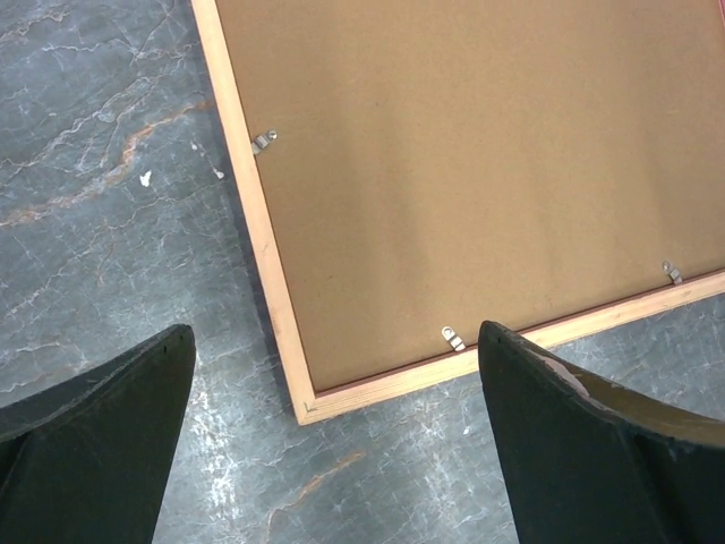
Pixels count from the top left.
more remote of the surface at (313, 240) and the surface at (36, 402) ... surface at (313, 240)
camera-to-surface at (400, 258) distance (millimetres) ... 349
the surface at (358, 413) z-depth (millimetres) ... 348
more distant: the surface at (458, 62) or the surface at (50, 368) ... surface at (458, 62)
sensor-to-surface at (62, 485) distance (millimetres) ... 76
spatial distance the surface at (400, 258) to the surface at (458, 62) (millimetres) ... 153
